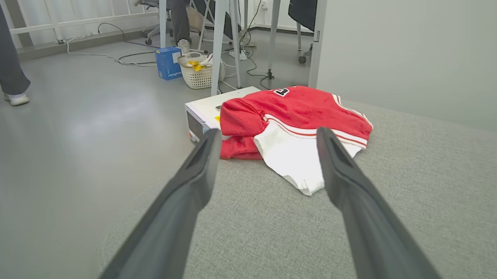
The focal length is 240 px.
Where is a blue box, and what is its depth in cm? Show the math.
Pixel: (169, 54)
Endpoints: (167, 47), (169, 79)
Apparent size = √((169 − 167)² + (79 − 47)²) = 32 px
Actual size ≈ 19.0 cm
Depth = focal length × actual size ÷ apparent size = 240 × 19.0 ÷ 32 = 142.5 cm
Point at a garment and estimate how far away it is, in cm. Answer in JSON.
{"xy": [271, 120], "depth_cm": 32.9}
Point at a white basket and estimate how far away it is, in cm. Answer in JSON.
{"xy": [197, 79], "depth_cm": 130.0}
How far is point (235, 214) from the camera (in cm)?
25.3
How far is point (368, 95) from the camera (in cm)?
69.2
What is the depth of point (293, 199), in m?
0.265
